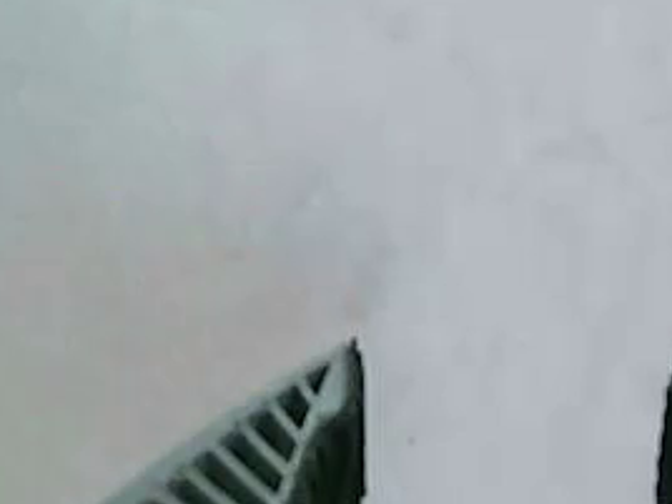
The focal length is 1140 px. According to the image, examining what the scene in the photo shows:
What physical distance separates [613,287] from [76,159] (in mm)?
103

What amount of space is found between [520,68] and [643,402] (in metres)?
0.07

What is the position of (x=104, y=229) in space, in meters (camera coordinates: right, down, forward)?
(-0.043, -0.004, 0.215)

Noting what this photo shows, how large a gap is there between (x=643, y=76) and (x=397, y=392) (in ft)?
0.24

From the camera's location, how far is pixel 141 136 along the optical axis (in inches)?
8.60

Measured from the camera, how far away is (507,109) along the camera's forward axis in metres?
0.21

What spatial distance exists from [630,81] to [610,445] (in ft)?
0.22

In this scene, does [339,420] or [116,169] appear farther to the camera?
[116,169]

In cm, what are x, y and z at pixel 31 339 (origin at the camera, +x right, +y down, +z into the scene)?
(-5.5, 1.6, 21.3)

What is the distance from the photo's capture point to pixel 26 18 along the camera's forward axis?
8.90 inches

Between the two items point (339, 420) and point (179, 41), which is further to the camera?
point (179, 41)

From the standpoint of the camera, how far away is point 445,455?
0.20 m

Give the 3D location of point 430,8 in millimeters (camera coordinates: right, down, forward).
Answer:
(18, -47, 218)

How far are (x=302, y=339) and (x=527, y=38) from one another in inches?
2.80

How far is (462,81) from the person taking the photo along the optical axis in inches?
8.42

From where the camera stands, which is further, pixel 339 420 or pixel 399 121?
pixel 399 121

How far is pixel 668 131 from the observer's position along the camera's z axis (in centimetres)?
20.8

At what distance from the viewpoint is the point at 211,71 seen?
22.0cm

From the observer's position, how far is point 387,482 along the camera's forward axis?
20.0 cm

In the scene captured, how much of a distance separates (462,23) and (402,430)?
77 mm

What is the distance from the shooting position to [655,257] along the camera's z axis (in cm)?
20.3
